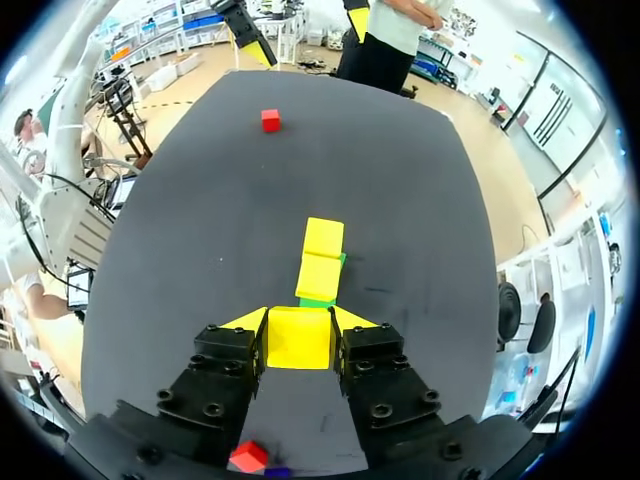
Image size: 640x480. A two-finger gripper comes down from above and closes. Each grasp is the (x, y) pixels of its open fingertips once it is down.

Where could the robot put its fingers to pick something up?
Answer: [[288, 262], [345, 271]]

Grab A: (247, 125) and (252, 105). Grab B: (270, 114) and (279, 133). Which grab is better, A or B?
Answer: B

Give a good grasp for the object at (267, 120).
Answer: [[257, 125], [285, 123]]

